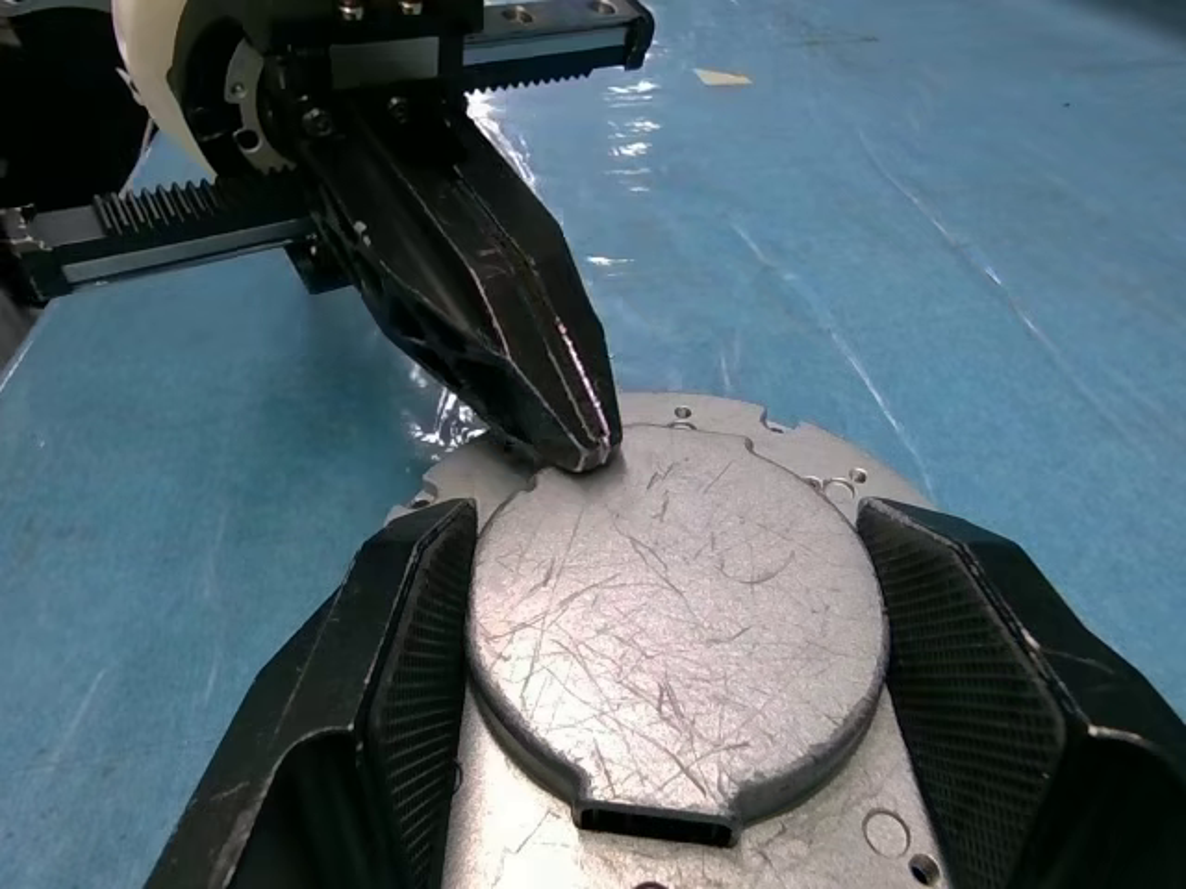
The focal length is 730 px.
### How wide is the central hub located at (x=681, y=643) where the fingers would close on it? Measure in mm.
50

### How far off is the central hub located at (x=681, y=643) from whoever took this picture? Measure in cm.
8.3

